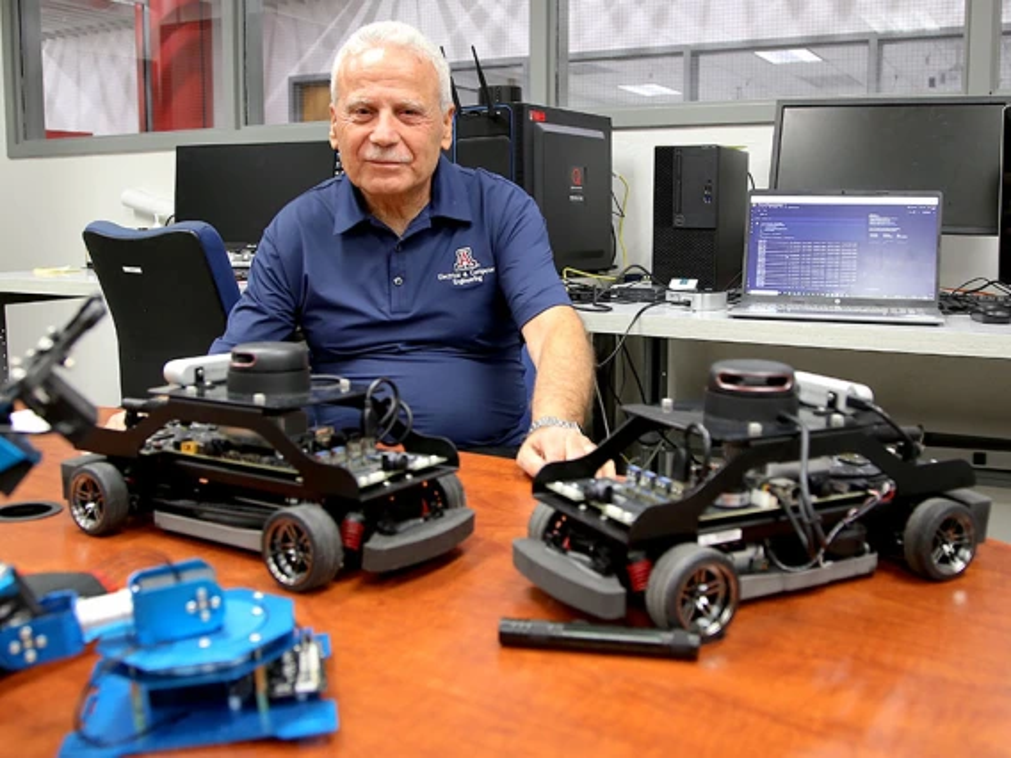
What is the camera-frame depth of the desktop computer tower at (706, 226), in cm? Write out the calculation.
Edge pixels: (703, 144), (701, 289)
Physical span across the line of sight ~ 38.4 cm
Span in the image = sqrt((703 - 701)**2 + (289 - 144)**2) = 145 px
Focal length ~ 1000 px
Depth = focal length * physical span / span in the image = 1000 * 38.4 / 145 = 264.8 cm
